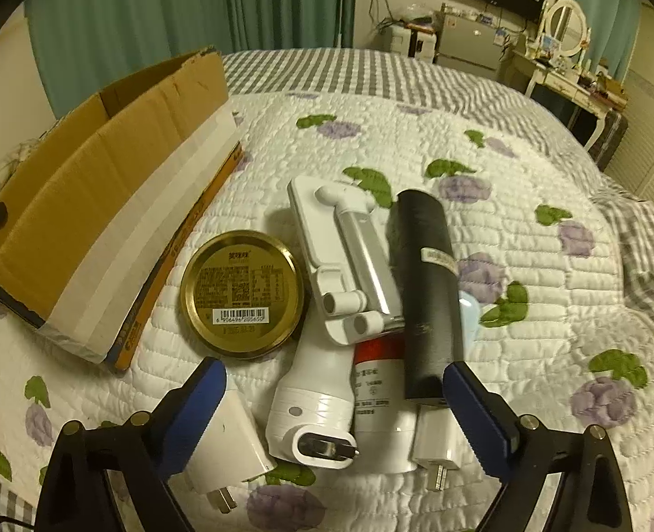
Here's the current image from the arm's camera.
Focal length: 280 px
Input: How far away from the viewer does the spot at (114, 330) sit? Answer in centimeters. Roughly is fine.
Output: 13 centimeters
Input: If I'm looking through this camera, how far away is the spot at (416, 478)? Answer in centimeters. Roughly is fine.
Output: 13 centimeters
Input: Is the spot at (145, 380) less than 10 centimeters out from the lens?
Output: no
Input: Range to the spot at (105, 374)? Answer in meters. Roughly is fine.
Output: 0.15 meters
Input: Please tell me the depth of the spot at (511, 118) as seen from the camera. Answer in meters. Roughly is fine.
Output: 0.35 meters
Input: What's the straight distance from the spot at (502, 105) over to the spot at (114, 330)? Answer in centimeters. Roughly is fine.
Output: 60 centimeters
